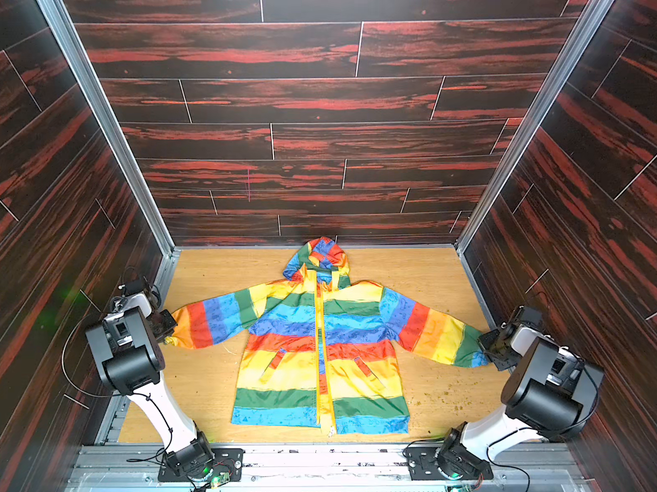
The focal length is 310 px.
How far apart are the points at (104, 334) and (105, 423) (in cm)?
51.0
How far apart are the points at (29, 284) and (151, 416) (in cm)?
37.7
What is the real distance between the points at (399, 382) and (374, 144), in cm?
70.3
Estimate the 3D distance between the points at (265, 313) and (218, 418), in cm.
34.0
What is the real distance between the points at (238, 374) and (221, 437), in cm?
16.5
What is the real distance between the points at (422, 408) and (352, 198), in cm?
69.4
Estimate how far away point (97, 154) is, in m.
0.843
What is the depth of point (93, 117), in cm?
83.7
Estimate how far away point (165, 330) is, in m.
0.889
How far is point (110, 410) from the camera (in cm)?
88.7
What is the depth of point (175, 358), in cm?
94.3
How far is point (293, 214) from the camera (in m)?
1.129
